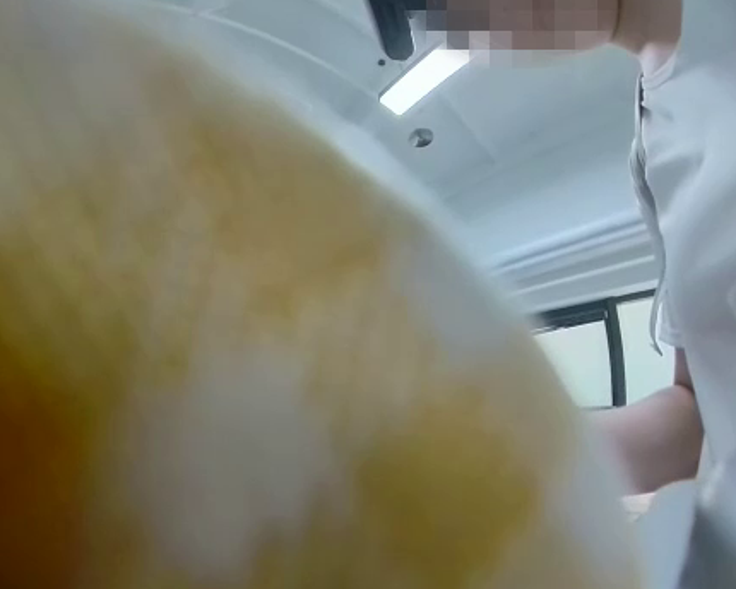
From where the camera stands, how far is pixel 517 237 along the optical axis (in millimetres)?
2350

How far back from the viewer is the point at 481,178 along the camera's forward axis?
2.813m

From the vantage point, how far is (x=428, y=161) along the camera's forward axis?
2.663 metres

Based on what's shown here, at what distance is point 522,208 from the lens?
7.930 feet

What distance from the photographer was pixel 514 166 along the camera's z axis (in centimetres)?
264.7

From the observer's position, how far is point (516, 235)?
2362 millimetres

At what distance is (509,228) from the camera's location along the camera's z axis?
2.427 metres

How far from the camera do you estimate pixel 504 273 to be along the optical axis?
2.040 m

